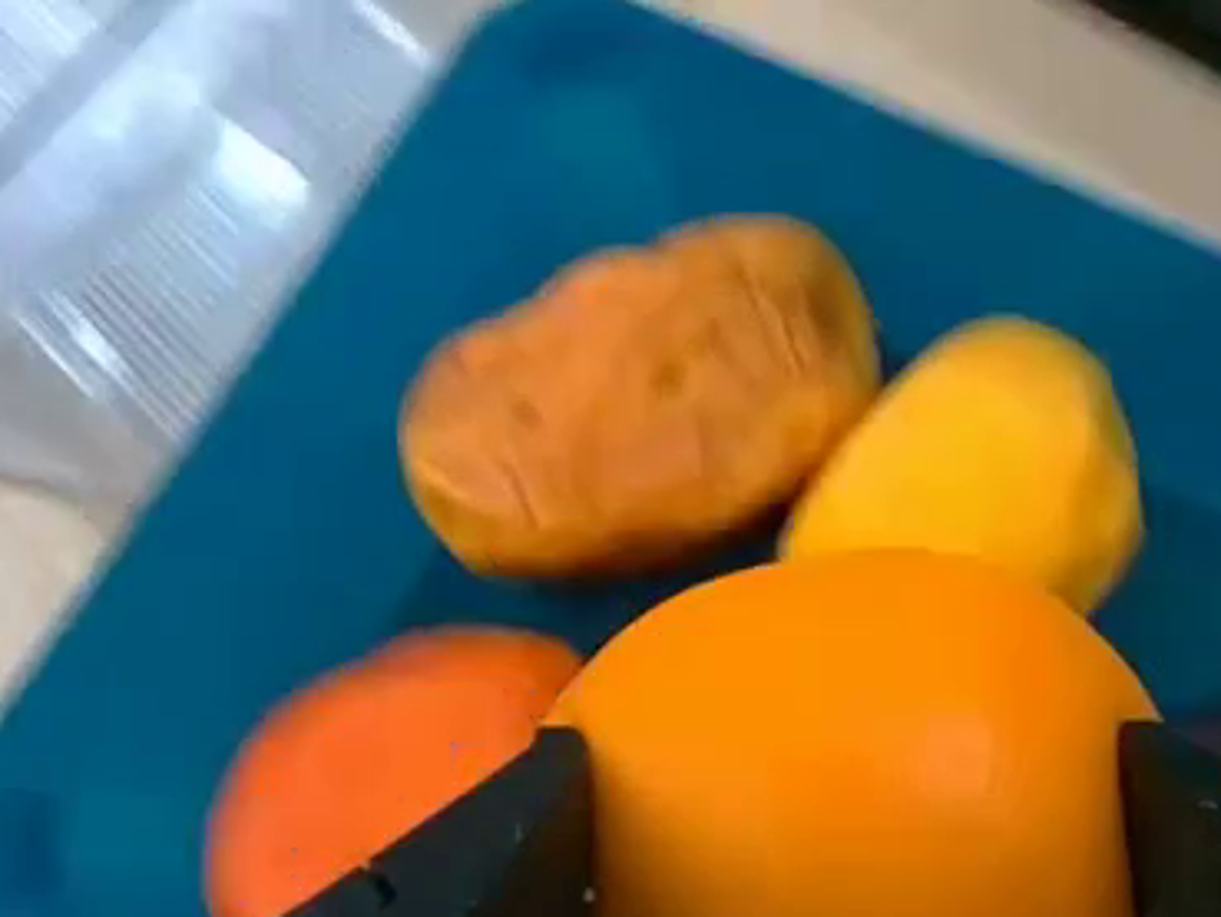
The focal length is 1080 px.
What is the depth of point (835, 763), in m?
0.090
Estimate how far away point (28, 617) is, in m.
0.254
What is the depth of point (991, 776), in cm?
9.1
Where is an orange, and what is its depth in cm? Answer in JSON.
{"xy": [388, 739], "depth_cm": 16.2}
